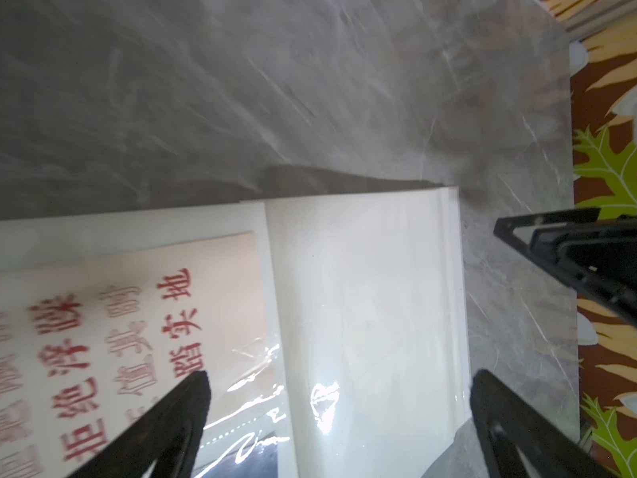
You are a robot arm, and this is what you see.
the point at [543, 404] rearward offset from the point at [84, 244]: 0.262 metres
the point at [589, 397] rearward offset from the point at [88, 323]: 0.376 metres
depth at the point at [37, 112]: 0.125 metres
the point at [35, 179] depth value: 0.125 metres
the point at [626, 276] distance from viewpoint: 0.133 metres
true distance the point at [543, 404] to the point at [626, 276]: 0.391 metres
